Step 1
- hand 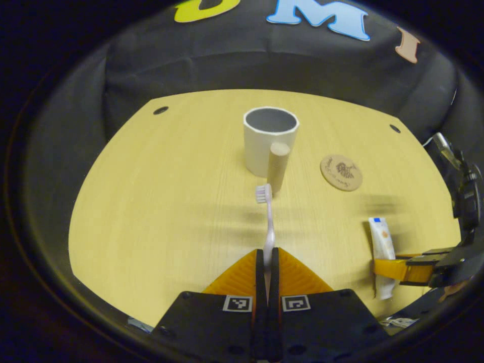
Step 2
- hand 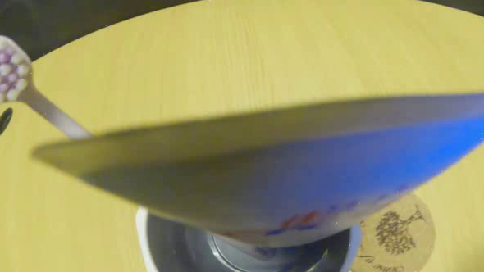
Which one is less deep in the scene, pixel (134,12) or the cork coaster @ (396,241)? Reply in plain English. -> The cork coaster @ (396,241) is closer to the camera.
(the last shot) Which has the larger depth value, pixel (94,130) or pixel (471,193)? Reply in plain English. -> Pixel (94,130) sits farther back.
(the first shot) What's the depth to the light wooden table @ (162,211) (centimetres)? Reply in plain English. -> 26.1 centimetres or so.
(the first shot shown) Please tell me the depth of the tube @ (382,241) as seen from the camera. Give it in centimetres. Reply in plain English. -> Roughly 16.4 centimetres.
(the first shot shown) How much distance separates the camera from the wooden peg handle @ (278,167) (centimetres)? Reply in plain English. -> Depth: 19.5 centimetres.
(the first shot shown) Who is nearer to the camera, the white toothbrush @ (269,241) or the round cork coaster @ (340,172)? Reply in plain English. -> The closer one is the white toothbrush.
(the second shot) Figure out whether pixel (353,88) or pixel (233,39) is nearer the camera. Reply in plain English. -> It looks like pixel (353,88) is nearer.
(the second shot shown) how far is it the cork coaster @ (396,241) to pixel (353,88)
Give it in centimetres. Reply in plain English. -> Just about 18.4 centimetres.
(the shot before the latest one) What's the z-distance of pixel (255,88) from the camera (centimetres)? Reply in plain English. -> Maybe 56.4 centimetres.
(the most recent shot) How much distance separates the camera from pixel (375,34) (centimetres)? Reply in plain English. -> It's roughly 30.9 centimetres from the lens.
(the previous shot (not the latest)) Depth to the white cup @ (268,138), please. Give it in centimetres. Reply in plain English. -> Around 21.8 centimetres.
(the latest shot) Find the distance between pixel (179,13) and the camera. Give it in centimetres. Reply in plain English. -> Looks like 37.2 centimetres.
